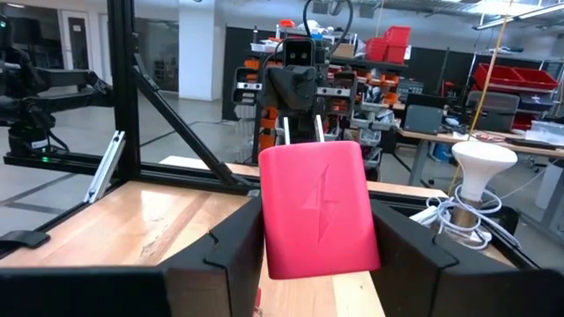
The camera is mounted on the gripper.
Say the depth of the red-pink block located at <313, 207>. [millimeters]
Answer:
85
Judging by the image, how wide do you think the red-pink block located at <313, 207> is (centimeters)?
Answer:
3.3
